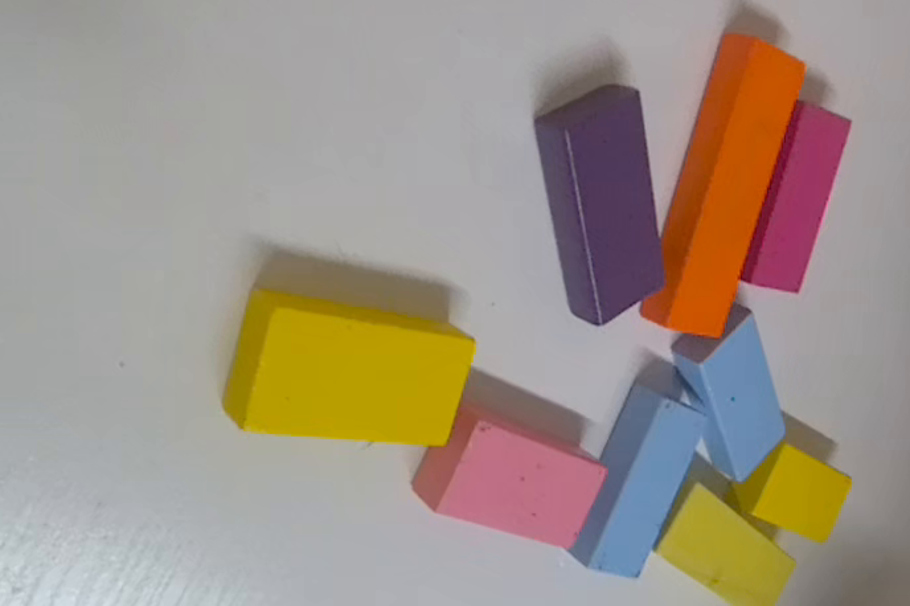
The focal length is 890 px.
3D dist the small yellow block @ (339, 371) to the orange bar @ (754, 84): 154 mm
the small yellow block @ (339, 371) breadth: 31 mm
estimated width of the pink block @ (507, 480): 29 mm
